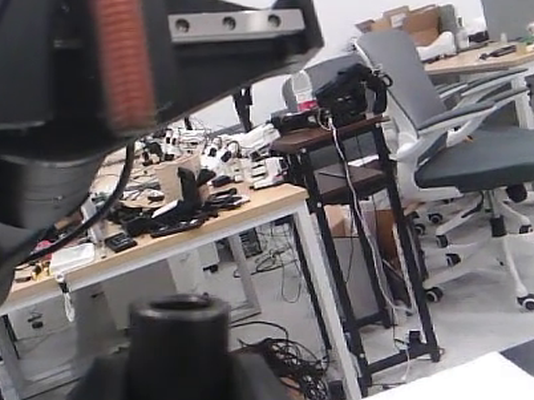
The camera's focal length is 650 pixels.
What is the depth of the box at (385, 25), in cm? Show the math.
Actual size ≈ 50.4 cm
Endpoints: (356, 25), (439, 25)
Apparent size = 439 − 356 = 83 px
Distance from the camera = focal length × actual size / apparent size = 650 × 50.4 / 83 = 394.7 cm
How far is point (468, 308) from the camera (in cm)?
232.3
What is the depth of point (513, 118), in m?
3.004
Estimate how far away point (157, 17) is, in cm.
11.9
